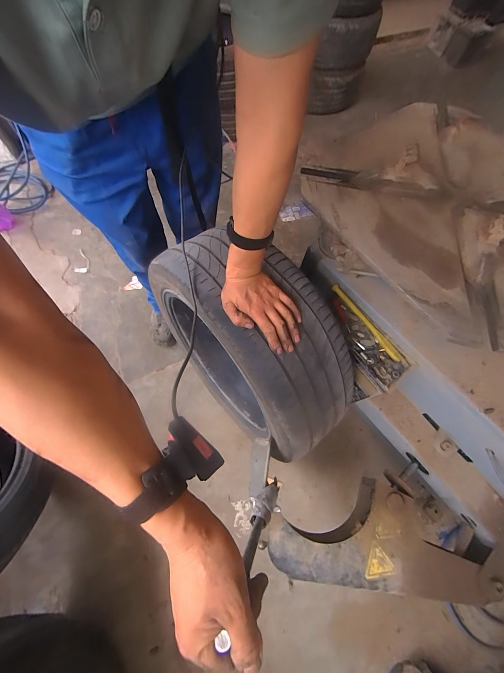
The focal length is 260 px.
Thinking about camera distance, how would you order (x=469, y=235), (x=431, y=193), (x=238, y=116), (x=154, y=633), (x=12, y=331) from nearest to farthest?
(x=12, y=331), (x=238, y=116), (x=469, y=235), (x=431, y=193), (x=154, y=633)

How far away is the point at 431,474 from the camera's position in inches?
25.74

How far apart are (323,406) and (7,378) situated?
0.482 meters

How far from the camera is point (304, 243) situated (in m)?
1.462

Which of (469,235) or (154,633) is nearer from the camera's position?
(469,235)

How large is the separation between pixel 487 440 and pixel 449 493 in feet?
0.594

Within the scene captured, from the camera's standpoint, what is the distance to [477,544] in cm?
65.6

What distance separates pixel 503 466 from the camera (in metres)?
0.567

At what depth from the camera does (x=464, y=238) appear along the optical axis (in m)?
0.473

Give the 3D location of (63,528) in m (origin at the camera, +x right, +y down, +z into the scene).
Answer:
(-0.574, 0.582, 0.791)

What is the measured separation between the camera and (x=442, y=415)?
2.054 feet

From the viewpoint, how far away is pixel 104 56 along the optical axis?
0.190m

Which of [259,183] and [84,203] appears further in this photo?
[84,203]

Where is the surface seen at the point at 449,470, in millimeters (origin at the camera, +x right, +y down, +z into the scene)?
(488, 332, 643)

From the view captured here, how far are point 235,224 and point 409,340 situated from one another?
480 millimetres

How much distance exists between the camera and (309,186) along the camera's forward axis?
1.682ft

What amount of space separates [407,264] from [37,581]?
4.111 ft

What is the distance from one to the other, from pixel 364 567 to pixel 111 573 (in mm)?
682

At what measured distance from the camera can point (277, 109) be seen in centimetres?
25.8

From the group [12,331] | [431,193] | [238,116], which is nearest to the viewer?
[12,331]

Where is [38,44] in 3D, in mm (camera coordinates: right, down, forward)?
(-142, -195, 173)

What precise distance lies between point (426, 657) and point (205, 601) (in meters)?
1.057

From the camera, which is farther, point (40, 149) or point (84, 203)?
point (84, 203)
